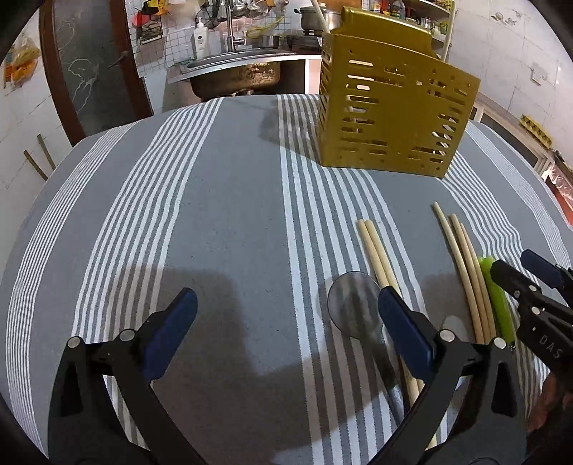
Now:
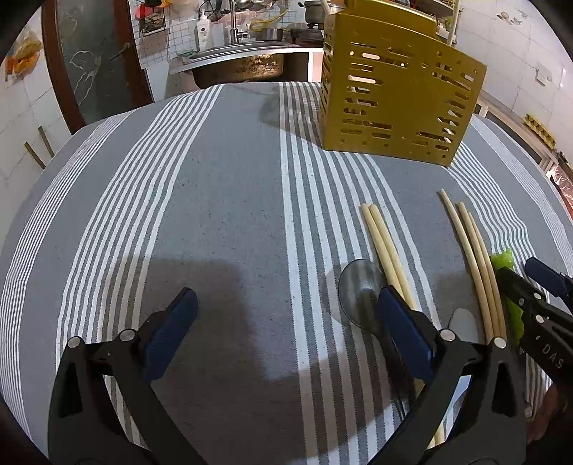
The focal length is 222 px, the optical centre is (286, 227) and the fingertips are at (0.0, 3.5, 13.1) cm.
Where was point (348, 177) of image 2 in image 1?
[346, 194]
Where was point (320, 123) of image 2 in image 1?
[318, 138]
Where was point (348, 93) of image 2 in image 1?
[346, 112]
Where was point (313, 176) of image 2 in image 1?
[312, 194]
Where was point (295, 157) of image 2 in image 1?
[295, 175]
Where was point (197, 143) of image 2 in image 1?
[200, 161]
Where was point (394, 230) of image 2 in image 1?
[389, 244]
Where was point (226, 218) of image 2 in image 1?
[231, 236]
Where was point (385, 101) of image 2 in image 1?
[382, 119]
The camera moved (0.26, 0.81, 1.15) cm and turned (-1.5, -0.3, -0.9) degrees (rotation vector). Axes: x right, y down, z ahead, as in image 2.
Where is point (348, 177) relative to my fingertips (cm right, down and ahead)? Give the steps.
In image 1: (346, 194)
Lens distortion: too large to triangulate
Estimated depth ≈ 16.9 cm
Right of the camera ≈ 5.0 cm
Down from the camera ≈ -4.0 cm
Offset = (right, down, depth) − fingertips = (5.0, -4.0, 16.9) − (0.0, 3.5, 13.1) = (5.0, -7.5, 3.8) cm
If I closed now, would that point be between the fingertips? no
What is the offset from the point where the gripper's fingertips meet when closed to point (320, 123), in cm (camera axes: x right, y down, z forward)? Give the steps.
In image 1: (318, 138)
Lens distortion: too large to triangulate
Estimated depth ≈ 20.6 cm
Right of the camera ≈ 3.5 cm
Down from the camera ≈ -10.7 cm
Offset = (right, down, depth) − fingertips = (3.5, -10.7, 20.6) − (0.0, 3.5, 13.1) = (3.5, -14.2, 7.5) cm
If I closed now, would that point be between the fingertips? no
